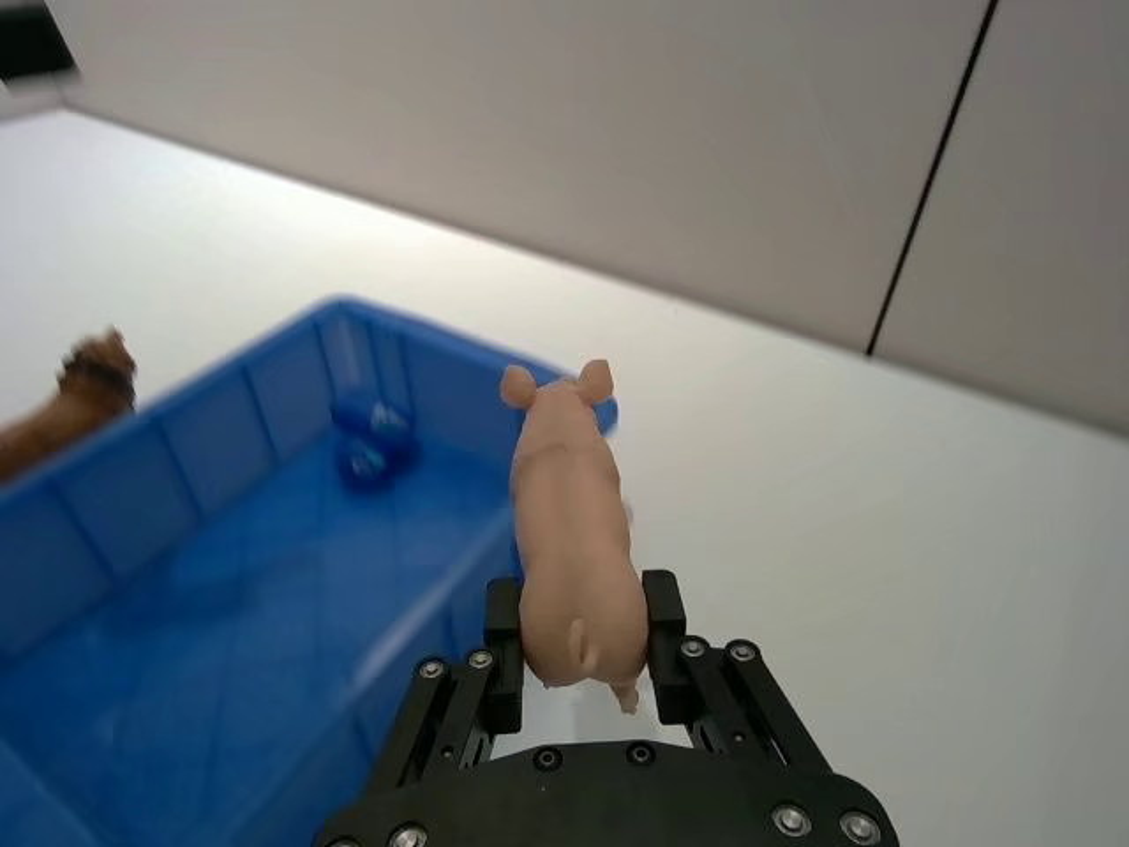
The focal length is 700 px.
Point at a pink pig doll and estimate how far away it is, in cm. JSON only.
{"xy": [574, 532], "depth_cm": 16.6}
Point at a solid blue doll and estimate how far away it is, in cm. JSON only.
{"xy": [374, 447], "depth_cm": 35.4}
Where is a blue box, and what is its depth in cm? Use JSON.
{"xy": [196, 463], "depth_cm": 32.8}
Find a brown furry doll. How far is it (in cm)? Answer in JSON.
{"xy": [71, 397], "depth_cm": 34.2}
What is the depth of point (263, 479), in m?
0.366
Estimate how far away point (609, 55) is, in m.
0.461
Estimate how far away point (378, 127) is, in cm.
60.3
